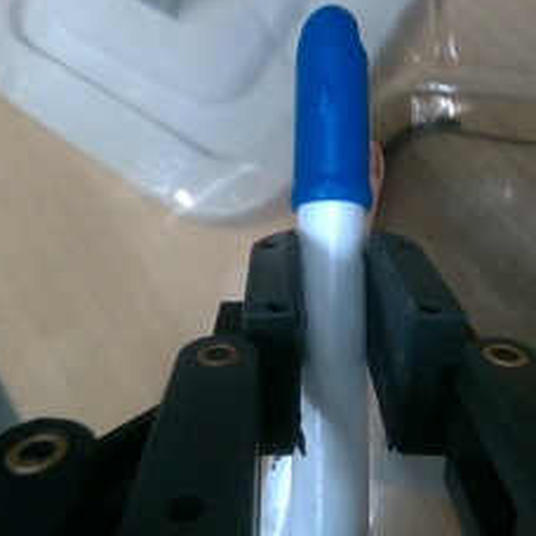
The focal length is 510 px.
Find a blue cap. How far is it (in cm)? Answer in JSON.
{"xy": [330, 104], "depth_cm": 11.1}
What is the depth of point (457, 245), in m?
0.158
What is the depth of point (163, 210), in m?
0.189
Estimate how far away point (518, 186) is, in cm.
15.4
